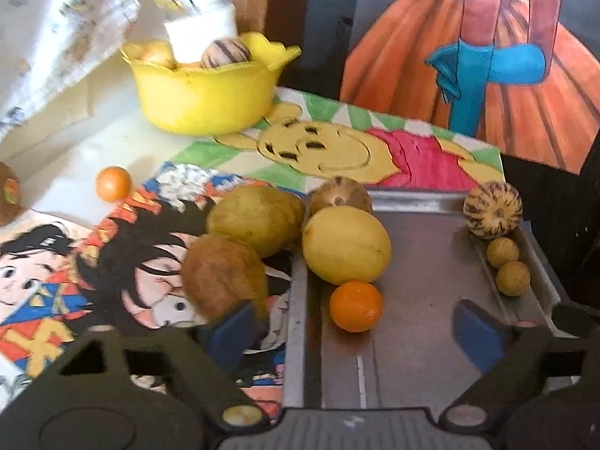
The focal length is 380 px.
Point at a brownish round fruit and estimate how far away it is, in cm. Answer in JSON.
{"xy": [341, 193], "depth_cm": 29.9}
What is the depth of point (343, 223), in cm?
24.8
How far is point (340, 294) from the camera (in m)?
0.232
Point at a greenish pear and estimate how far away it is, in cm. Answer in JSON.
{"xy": [256, 218], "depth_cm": 24.9}
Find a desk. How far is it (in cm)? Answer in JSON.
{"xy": [110, 144], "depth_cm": 37.6}
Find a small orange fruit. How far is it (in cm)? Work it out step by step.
Position in the image: (355, 306)
Endpoints: (328, 306), (383, 306)
Size in the image = 383 - 328 = 55 px
Physical size ≈ 3.4 cm
Distance from the camera = focal length × physical size / size in the image = 380 × 3.4 / 55 = 23.5 cm
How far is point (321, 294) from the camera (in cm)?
25.5
